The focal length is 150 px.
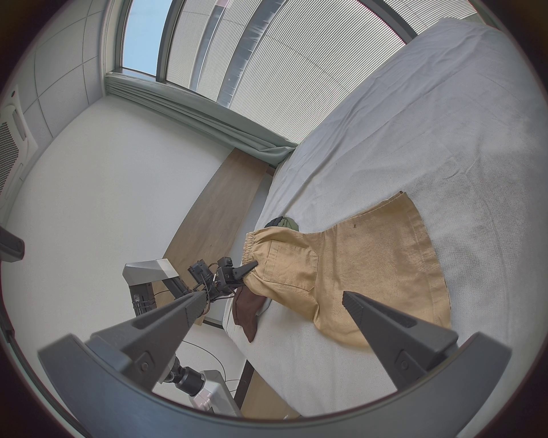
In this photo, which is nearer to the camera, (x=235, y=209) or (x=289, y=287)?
(x=289, y=287)

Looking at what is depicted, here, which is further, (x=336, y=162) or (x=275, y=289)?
(x=336, y=162)

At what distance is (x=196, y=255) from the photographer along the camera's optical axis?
2.921 ft

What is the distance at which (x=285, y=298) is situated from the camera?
0.29m

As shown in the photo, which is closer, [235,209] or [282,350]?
[282,350]

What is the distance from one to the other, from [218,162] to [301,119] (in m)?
0.82

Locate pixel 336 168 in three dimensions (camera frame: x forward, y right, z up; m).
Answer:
(0.505, 0.232, 0.189)

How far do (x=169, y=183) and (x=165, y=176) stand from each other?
8.5 centimetres

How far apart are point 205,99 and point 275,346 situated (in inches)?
65.15

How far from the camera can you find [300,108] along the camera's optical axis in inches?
39.43

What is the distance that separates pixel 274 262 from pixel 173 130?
1.63 meters

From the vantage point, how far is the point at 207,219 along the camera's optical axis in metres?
1.01

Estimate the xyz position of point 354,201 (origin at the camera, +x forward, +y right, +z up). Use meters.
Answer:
(0.358, 0.211, 0.048)

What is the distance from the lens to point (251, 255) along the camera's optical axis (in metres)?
0.34

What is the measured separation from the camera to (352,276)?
258 mm

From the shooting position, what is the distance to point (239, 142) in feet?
4.08

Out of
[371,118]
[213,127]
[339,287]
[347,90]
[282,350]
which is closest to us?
[339,287]

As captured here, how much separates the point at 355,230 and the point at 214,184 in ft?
3.63

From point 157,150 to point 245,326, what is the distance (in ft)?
4.83

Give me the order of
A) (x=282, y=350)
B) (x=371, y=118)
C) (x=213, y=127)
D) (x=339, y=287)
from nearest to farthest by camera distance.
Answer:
1. (x=339, y=287)
2. (x=282, y=350)
3. (x=371, y=118)
4. (x=213, y=127)

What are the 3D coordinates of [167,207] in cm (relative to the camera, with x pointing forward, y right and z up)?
(93.0, -77.2, 8.5)

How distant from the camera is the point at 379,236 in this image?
9.89 inches

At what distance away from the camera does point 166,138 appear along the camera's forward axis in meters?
1.10
